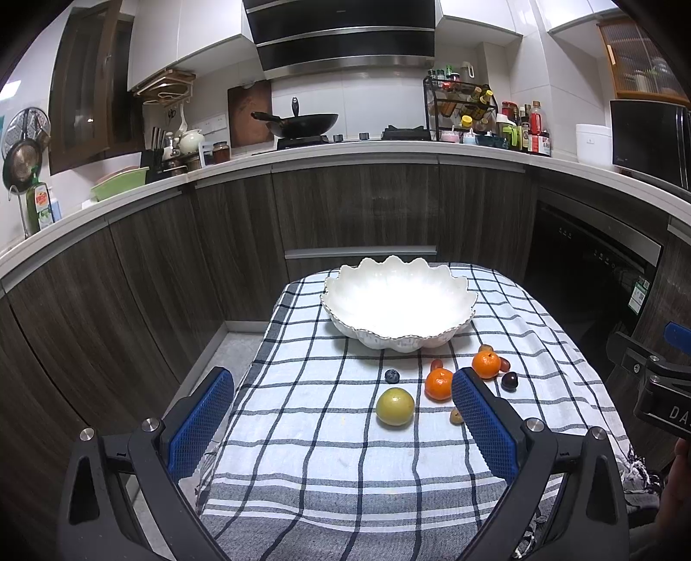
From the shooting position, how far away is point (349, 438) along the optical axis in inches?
11.57

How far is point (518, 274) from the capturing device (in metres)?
0.935

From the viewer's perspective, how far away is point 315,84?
1103 millimetres

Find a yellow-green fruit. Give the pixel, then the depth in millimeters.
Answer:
(394, 406), 290 millimeters

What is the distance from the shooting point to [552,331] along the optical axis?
0.389 meters

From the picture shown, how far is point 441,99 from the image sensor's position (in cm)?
92.6

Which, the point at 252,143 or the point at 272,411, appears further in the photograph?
the point at 252,143

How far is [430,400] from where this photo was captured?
1.093ft

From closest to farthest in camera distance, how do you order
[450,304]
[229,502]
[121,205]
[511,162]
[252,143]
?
[229,502] → [450,304] → [121,205] → [511,162] → [252,143]

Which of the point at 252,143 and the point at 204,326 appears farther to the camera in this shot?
the point at 252,143

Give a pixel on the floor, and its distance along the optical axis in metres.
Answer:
(224, 358), 1.133 metres

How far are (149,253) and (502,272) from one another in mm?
1350

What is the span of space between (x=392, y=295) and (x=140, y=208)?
0.832m

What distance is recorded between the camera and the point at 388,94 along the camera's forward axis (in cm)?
110.4

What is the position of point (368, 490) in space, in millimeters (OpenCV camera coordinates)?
(29, 213, 230)

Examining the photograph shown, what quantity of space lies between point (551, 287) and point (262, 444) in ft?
3.223

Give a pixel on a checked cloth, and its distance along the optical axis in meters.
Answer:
[328,466], 0.261 meters

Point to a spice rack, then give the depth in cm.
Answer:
(460, 108), 98.6 cm

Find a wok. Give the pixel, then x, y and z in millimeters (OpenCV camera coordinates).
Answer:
(302, 123), at (-166, -709, 932)

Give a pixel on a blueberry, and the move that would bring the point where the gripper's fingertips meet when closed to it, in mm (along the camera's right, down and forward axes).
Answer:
[391, 376], offset (72, 86, 239)

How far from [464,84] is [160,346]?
1.682 metres

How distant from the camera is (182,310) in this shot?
0.909m

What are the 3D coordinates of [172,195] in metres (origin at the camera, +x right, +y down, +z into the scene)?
(-0.647, -0.376, 0.816)
